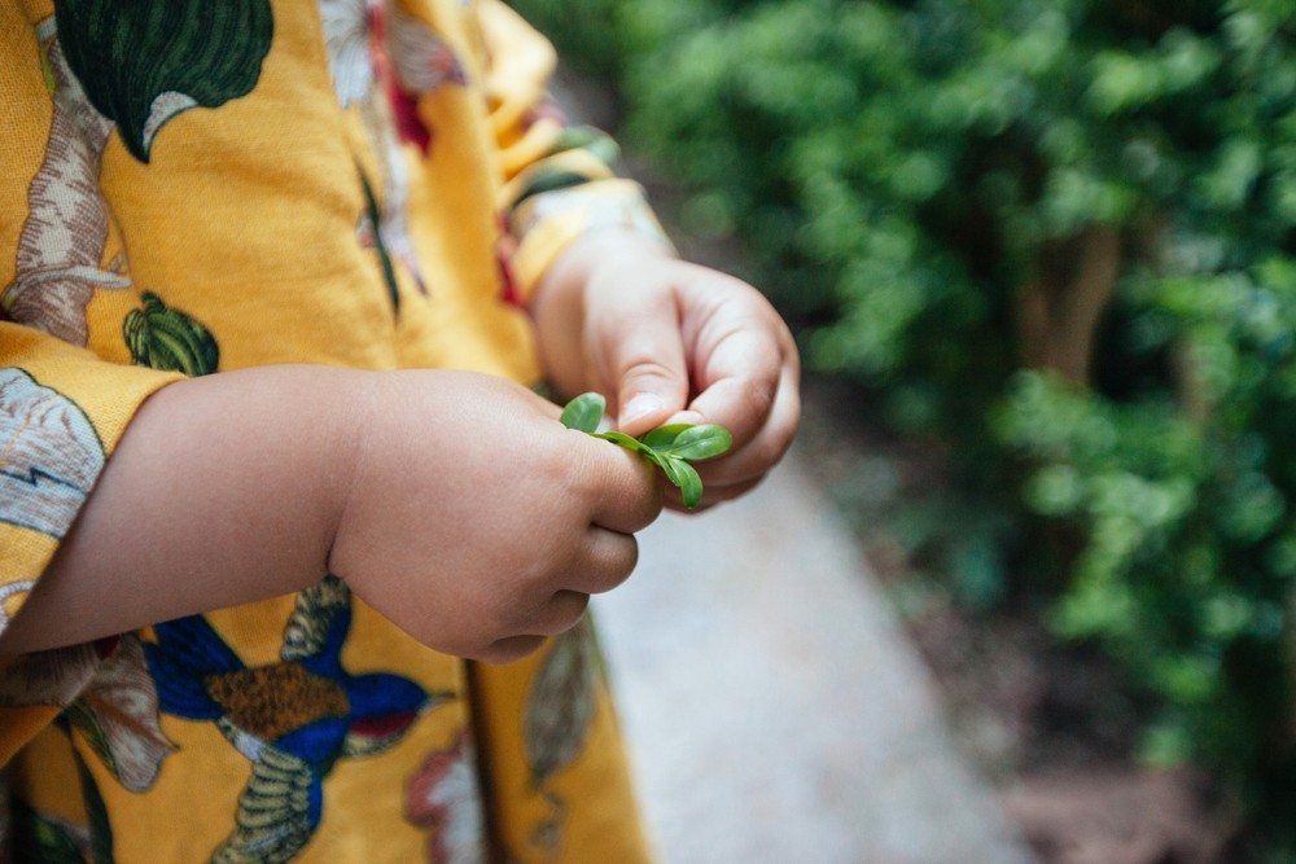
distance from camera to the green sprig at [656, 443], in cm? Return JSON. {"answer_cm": 33.2}
